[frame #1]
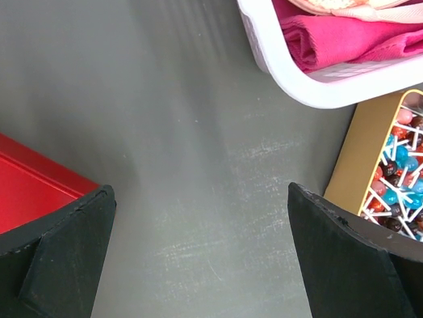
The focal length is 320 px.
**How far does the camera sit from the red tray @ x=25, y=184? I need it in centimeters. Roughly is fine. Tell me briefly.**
Roughly 24 cm.

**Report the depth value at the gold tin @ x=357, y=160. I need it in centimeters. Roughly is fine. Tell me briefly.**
Around 27 cm.

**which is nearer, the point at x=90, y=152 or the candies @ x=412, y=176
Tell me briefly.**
The nearer one is the point at x=90, y=152.

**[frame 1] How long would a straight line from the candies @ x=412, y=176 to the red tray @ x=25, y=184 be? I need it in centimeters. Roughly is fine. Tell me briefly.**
The distance is about 33 cm.

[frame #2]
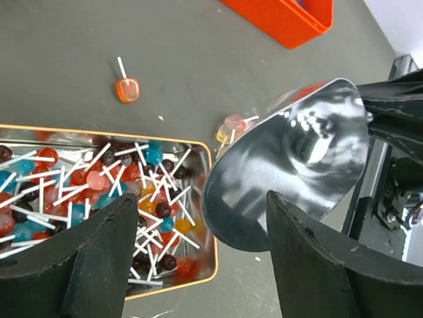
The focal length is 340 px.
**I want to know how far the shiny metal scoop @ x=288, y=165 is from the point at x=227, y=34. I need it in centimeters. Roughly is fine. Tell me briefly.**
~29 cm

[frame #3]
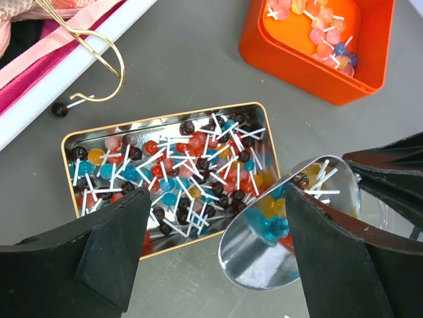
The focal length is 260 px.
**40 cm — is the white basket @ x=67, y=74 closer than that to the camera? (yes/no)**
yes

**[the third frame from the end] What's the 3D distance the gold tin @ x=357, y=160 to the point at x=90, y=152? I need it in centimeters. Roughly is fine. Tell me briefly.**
About 22 cm.

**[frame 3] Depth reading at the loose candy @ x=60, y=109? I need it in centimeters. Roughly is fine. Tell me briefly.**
Close to 25 cm.

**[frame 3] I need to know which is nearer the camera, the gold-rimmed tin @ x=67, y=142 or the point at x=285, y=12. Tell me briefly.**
The gold-rimmed tin @ x=67, y=142, it seems.

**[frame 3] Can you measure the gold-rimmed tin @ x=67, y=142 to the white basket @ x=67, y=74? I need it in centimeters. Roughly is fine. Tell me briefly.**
Around 7 cm.

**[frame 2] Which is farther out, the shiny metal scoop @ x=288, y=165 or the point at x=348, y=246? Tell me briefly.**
The shiny metal scoop @ x=288, y=165 lies farther out.

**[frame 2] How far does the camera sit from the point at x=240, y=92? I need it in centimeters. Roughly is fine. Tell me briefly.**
It's roughly 41 cm from the lens.

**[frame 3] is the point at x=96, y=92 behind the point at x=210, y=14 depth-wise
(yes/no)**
no

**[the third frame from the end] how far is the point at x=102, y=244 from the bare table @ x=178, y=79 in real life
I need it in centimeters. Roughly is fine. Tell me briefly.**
Around 17 cm.

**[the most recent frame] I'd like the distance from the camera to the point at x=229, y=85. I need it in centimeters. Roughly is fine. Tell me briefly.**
I'd say 32 cm.

